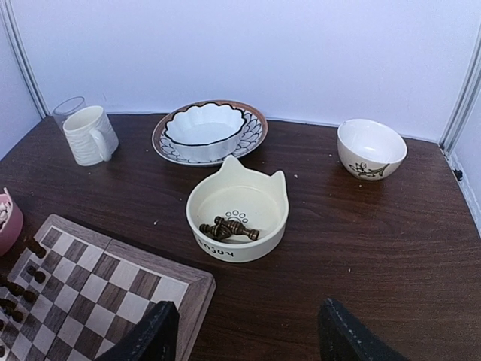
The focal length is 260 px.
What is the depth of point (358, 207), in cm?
34.8
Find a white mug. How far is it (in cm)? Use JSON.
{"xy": [89, 131], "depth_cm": 39.8}
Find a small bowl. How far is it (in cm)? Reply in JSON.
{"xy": [371, 150], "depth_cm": 40.5}
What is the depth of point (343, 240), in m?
0.31
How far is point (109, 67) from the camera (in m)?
0.54
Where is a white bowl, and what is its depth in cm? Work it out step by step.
Location: (246, 195)
Edge pixels: (189, 196), (285, 225)
Apparent size = √((285 − 189)² + (225 − 196)²) = 100 px
True size ≈ 12.8 cm
Depth = focal length × true size ÷ apparent size = 260 × 12.8 ÷ 100 = 33.3 cm
